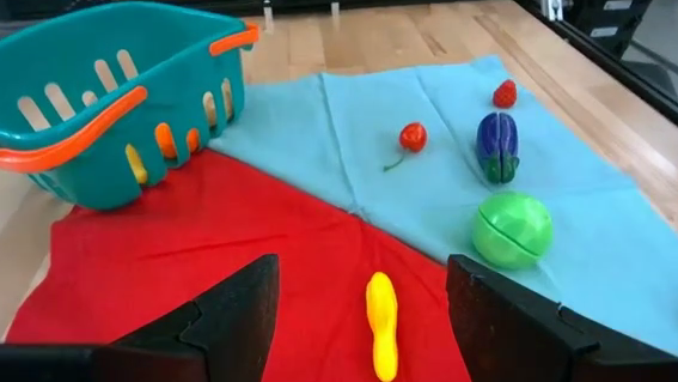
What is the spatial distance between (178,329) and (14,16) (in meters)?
4.267

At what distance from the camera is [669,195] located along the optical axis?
309 mm

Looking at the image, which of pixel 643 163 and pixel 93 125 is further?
pixel 643 163

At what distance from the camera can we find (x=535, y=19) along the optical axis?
0.588 m

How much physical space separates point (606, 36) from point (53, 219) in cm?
86.5

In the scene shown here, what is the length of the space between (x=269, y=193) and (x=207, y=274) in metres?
0.086

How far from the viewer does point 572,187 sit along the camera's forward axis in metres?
0.315

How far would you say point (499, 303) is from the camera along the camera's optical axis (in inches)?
3.02

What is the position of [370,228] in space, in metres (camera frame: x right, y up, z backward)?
(0.022, -0.027, -0.281)

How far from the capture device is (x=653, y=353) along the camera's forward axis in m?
0.058

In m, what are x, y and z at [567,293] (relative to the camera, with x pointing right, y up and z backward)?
(0.142, -0.064, -0.240)

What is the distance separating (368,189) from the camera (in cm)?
31.5

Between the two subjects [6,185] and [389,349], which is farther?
[6,185]

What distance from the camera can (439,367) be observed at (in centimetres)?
20.4

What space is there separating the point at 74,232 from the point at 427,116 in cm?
32.5

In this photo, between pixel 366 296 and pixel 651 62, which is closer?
pixel 366 296

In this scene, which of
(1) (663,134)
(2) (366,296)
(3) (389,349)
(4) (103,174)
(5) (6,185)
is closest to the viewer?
(3) (389,349)

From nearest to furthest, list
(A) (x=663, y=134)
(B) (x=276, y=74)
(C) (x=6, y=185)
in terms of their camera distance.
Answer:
(C) (x=6, y=185) < (A) (x=663, y=134) < (B) (x=276, y=74)

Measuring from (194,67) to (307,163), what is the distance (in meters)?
0.118

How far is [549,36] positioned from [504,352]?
23.09 inches

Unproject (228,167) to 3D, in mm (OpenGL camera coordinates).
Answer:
(-97, 21, -339)

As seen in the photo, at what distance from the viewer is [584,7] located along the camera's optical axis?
26.15 inches

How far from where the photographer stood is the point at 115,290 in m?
0.243
